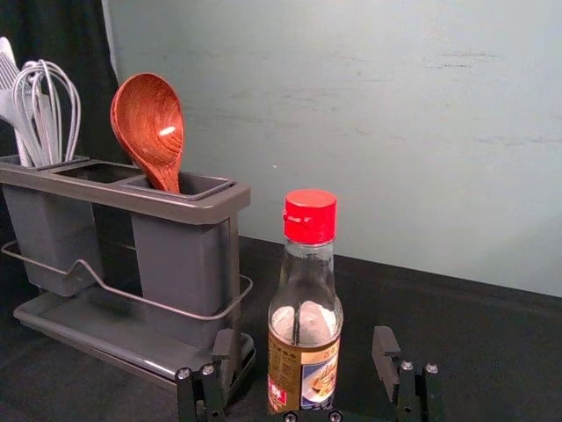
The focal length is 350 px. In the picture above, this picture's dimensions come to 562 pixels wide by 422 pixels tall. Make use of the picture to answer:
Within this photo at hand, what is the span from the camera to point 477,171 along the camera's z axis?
2.225 feet

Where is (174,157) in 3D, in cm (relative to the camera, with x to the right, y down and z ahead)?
(-8.2, -4.2, 26.8)

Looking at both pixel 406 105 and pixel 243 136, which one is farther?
pixel 243 136

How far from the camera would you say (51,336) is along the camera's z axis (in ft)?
1.07

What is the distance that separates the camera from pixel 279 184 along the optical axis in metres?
0.85

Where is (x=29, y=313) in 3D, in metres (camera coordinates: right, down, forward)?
(-0.246, 0.100, 0.336)

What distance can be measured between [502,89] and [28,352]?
0.78 meters

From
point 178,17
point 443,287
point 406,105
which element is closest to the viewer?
point 443,287

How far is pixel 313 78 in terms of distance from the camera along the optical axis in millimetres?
734

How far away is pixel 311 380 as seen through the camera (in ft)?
0.70

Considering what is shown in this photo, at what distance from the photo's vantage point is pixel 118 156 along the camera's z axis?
94.1 centimetres

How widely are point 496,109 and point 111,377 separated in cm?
71.7

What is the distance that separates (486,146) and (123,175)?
2.127 ft

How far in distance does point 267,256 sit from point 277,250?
2.5 cm

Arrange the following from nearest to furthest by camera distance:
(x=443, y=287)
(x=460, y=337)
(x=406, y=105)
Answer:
(x=460, y=337) → (x=443, y=287) → (x=406, y=105)

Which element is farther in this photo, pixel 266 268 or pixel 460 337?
pixel 266 268

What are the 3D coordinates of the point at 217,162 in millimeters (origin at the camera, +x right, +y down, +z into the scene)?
(-163, -128, 892)

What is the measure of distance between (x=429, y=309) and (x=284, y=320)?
0.25 m

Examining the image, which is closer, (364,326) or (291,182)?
(364,326)

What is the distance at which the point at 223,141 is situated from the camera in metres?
0.86

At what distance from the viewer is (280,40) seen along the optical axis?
73.0 centimetres

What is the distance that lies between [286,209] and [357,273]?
29.8 cm

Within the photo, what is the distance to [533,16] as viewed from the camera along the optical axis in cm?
56.5
